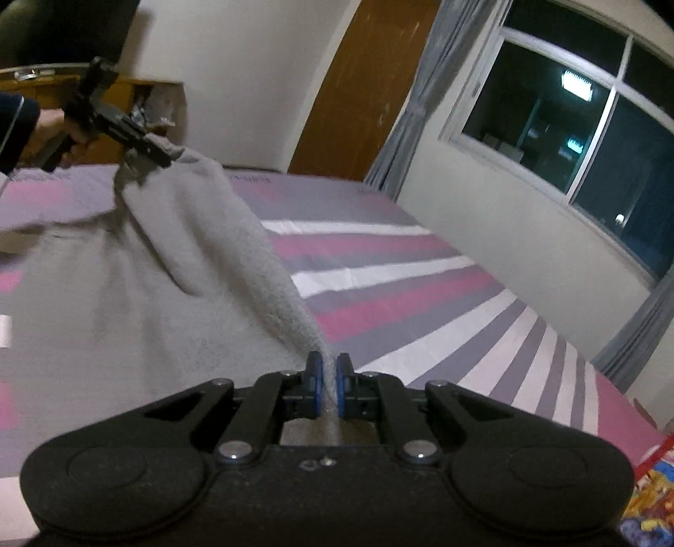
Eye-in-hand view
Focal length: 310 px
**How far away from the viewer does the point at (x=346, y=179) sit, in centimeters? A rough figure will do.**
Around 224 centimeters

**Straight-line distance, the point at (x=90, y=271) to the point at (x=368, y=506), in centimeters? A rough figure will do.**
Around 40 centimeters

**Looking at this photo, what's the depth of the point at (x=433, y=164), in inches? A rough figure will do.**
Around 71 inches

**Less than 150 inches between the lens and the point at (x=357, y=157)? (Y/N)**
Y

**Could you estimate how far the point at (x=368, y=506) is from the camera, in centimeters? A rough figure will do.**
Around 4 centimeters

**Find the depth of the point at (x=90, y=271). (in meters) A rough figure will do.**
Around 0.30 meters

